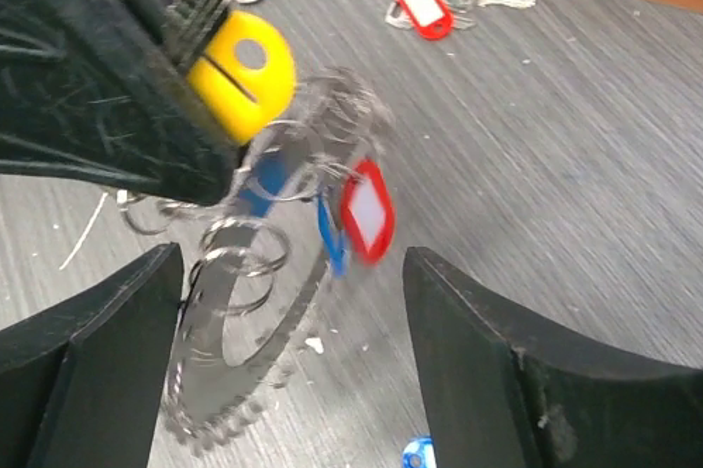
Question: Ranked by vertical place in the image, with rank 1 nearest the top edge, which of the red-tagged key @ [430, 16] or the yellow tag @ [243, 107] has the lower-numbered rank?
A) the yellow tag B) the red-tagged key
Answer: B) the red-tagged key

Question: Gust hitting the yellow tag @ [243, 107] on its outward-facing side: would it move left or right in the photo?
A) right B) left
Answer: A) right

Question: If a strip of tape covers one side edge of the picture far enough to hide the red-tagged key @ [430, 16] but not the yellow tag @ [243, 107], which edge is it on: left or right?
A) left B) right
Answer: B) right

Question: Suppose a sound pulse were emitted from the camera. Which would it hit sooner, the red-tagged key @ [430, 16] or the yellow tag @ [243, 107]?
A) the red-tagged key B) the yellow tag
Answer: B) the yellow tag

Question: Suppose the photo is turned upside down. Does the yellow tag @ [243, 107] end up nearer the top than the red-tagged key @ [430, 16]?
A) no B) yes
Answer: B) yes

